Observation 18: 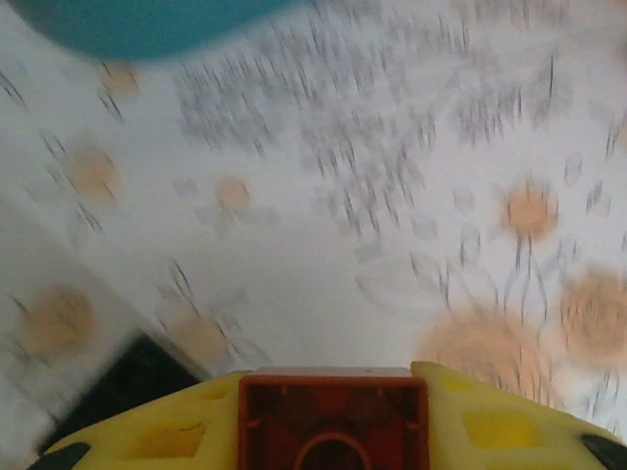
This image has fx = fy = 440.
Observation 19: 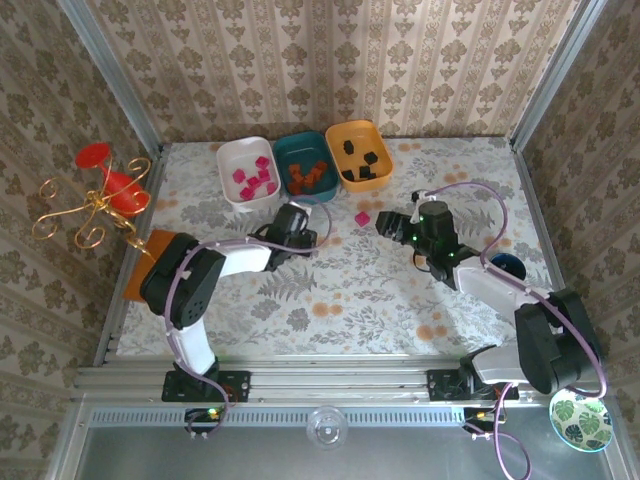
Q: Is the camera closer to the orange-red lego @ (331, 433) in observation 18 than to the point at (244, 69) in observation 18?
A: yep
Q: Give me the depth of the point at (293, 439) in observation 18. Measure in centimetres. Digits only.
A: 7.5
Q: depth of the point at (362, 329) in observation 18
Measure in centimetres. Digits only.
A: 12.3
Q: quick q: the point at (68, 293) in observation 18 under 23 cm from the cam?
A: yep
